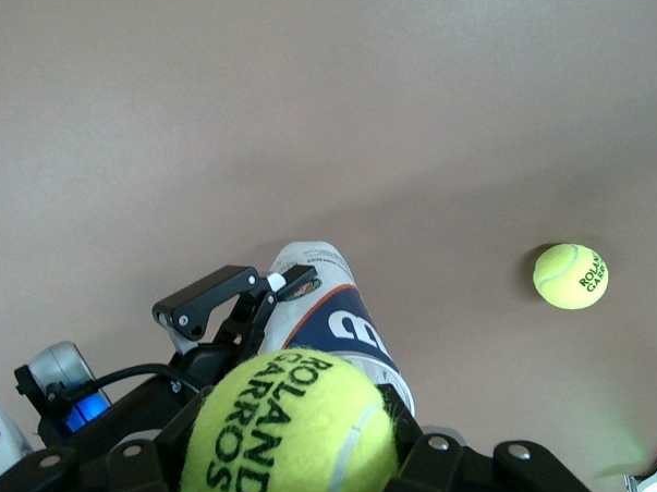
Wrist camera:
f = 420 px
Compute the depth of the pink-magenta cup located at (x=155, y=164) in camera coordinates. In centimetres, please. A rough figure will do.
I can't find the pink-magenta cup in this picture.
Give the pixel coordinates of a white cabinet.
I don't see the white cabinet anywhere in the frame.
